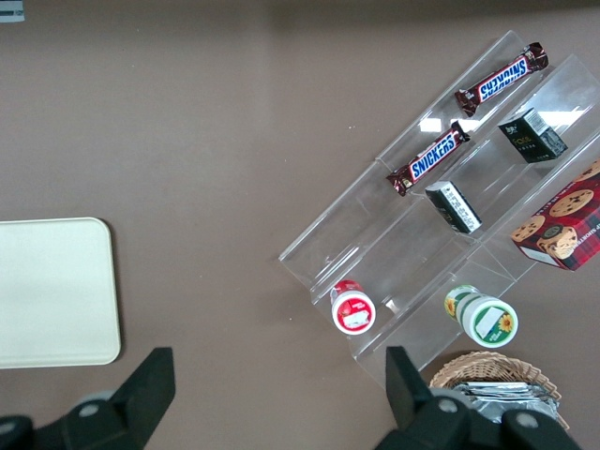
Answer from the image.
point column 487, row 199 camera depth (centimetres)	59.6
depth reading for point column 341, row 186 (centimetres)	60.5
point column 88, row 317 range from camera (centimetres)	62.5
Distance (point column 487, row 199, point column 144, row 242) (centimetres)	55.9
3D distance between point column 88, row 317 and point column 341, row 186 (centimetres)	47.4
